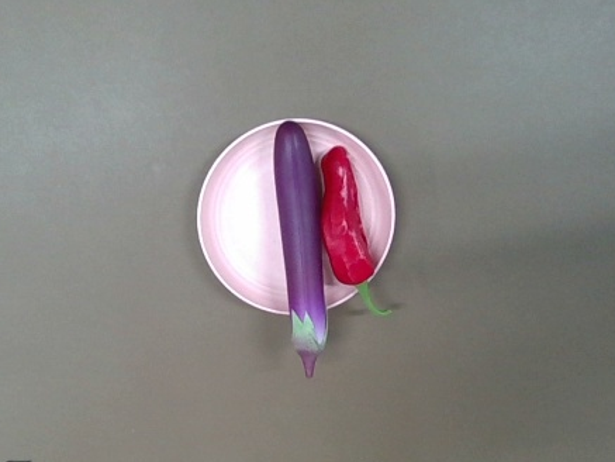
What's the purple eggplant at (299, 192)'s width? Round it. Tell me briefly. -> 4 cm, roughly.
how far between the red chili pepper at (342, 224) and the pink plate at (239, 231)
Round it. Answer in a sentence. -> It's about 11 cm.
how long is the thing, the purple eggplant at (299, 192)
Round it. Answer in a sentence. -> My estimate is 23 cm.
